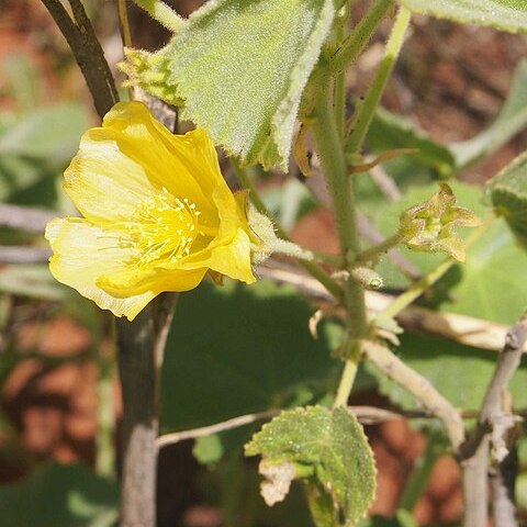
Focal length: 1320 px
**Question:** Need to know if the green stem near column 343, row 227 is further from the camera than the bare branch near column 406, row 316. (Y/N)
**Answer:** N

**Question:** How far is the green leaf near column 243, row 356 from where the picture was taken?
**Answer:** Roughly 32.8 cm

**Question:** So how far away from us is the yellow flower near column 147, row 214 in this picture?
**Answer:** Roughly 25.1 cm

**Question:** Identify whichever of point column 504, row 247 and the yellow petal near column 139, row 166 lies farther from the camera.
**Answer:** Point column 504, row 247

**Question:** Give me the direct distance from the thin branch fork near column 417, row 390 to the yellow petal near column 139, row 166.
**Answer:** Roughly 7.2 cm

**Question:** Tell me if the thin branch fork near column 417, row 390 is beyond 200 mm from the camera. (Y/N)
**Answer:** Y

